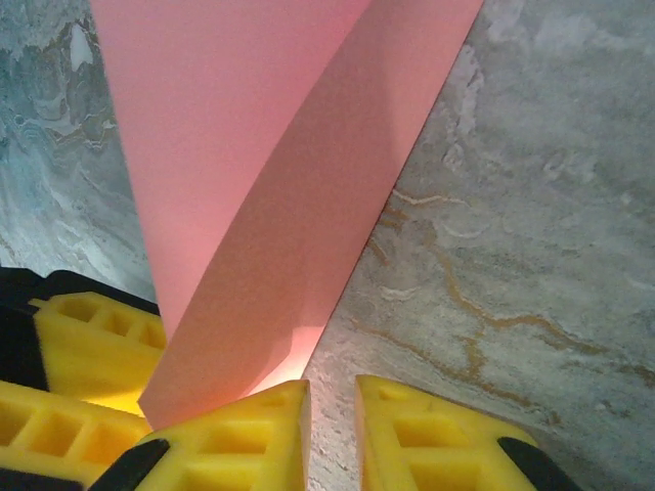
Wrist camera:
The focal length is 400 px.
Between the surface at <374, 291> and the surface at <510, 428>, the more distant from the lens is the surface at <374, 291>.
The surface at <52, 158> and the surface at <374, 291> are 0.200 m apart.
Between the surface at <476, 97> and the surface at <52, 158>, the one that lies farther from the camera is the surface at <52, 158>.
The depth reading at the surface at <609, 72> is 0.061 m.
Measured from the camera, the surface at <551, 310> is 0.072 m away.
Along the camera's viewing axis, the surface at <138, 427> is 0.099 m out.
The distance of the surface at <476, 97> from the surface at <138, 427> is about 0.107 m.
